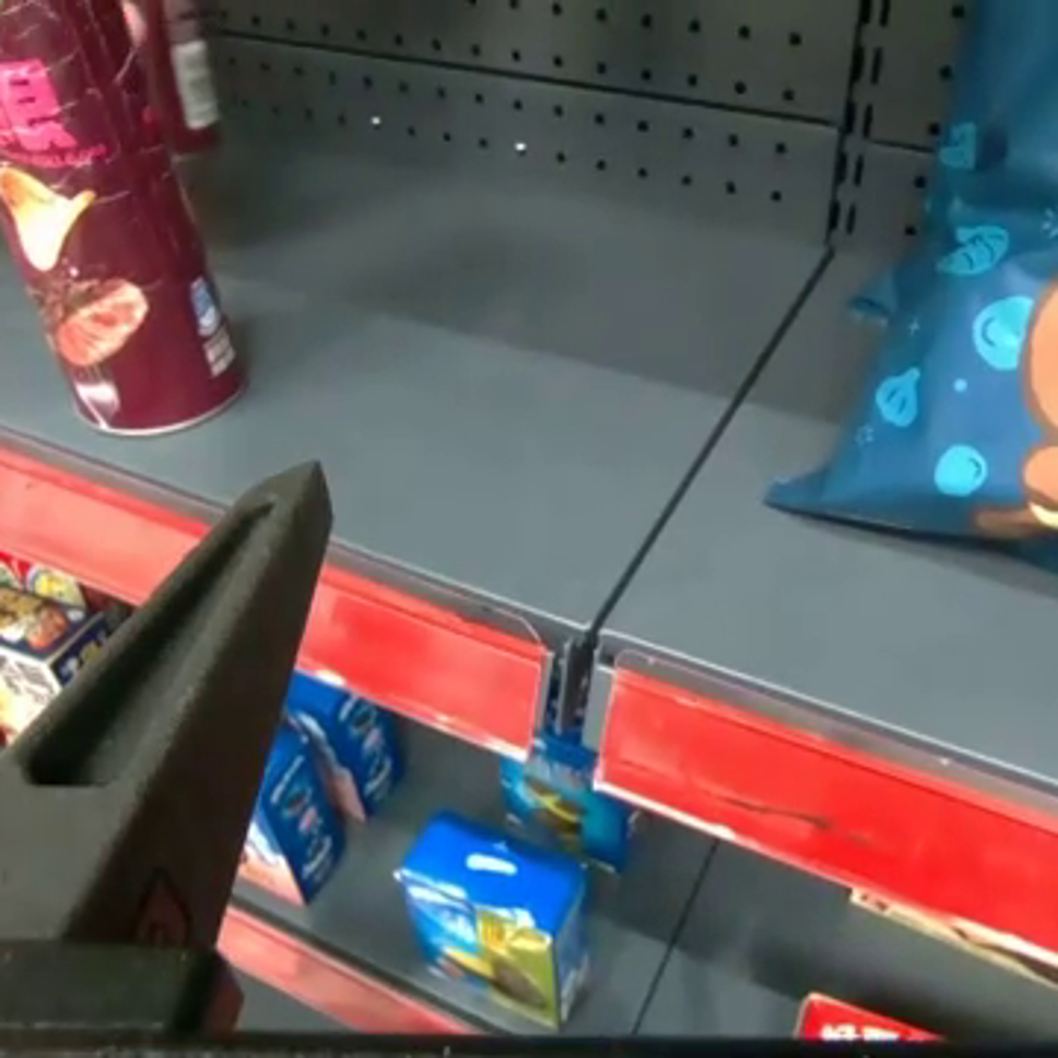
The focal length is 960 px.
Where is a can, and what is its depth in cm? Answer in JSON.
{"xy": [30, 69], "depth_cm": 27.8}
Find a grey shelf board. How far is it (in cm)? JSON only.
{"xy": [912, 645], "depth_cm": 29.5}
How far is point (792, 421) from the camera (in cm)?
37.6
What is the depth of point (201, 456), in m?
0.362
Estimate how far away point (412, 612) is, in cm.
31.5
